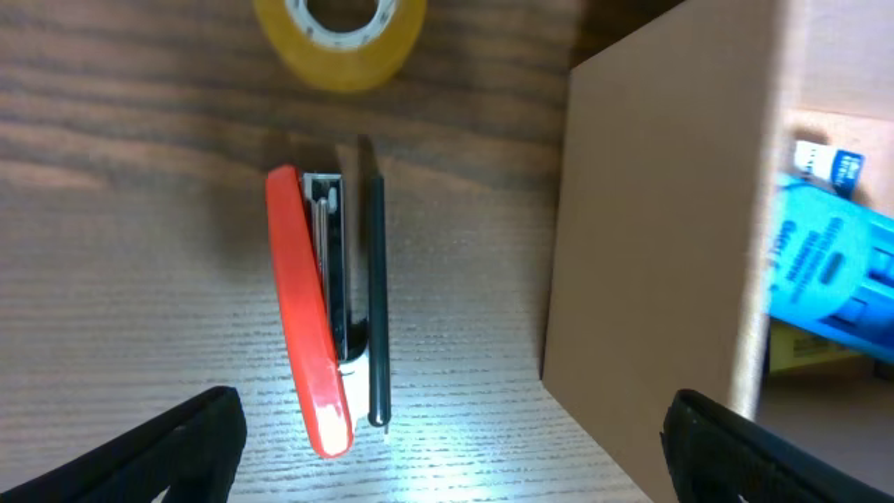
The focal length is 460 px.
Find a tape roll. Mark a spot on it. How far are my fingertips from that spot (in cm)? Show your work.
Where the fingertips would meet: pixel (445, 412), depth ≈ 9.5 cm
Tape roll: pixel (345, 62), depth ≈ 15.6 cm
Ahead = object depth - fingertip depth = 15.6 - 9.5 = 6.1 cm
Right of the fingertips ≈ -3.5 cm
Down from the fingertips ≈ -9.9 cm
Total distance = √(ahead² + right² + down²) = √(6.1² + (-3.5)² + (-9.9)²) = 12.1 cm
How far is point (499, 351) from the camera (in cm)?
19.4
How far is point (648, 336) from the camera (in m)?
0.130
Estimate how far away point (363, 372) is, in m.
0.177
